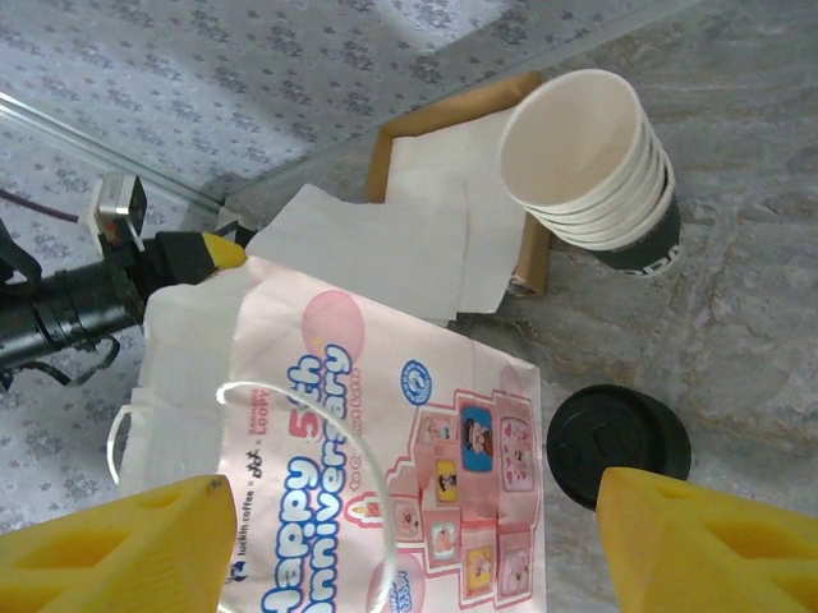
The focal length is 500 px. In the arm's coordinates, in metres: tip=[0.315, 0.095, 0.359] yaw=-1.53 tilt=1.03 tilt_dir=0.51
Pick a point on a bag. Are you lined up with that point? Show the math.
Bag: pixel (439, 408)
Going straight down, the gripper lands at: (719, 517)
Error right in the image ≈ -0.123 m
Error up in the image ≈ 0.070 m
Image right, in the arm's axes = (cos(yaw), sin(yaw)) = (cos(-1.53), sin(-1.53)) = (0.041, -0.999)
Image up, in the arm's axes = (-sin(yaw), cos(yaw)) = (0.999, 0.041)
Move = error right · image right + error up · image up = -0.123 · (0.041, -0.999) + 0.070 · (0.999, 0.041) = (0.065, 0.126) m
Target = tip + move = (0.315, 0.095) + (0.065, 0.126) = (0.380, 0.221) m
Distance to move = √(0.065² + 0.126²) = 0.142 m
Lined up (within 0.02 m)? 0.142 ≥ 0.02, so no
